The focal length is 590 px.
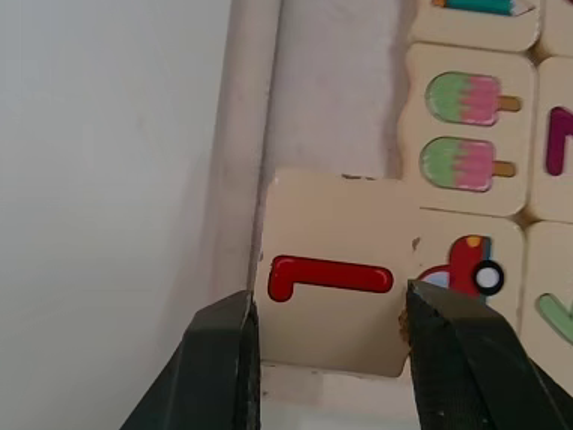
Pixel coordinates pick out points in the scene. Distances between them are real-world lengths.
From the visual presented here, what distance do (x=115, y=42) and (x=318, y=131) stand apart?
1.92 inches

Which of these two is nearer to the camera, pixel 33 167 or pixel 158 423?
pixel 158 423

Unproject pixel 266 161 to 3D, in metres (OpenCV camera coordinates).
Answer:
(-0.004, -0.011, 0.126)

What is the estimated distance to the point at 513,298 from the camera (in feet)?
0.399

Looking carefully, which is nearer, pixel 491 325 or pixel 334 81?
pixel 491 325

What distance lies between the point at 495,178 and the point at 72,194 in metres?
0.089

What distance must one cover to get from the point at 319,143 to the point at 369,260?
1.47 inches

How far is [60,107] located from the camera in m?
0.129

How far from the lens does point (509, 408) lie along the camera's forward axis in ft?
0.216

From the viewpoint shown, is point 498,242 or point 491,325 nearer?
point 491,325

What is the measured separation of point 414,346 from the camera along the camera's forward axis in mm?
96

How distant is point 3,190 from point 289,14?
73 mm

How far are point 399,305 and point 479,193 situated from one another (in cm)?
3.9

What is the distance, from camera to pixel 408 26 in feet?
0.424

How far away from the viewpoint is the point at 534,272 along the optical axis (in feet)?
0.401

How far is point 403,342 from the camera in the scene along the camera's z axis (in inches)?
3.84

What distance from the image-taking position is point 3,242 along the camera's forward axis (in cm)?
12.5

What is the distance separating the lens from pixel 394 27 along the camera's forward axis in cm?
13.0

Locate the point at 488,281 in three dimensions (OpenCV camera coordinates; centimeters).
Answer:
(4.1, 1.4, 12.2)

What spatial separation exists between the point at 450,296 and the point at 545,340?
0.043 m

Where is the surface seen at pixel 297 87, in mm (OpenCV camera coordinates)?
(2, -27, 129)
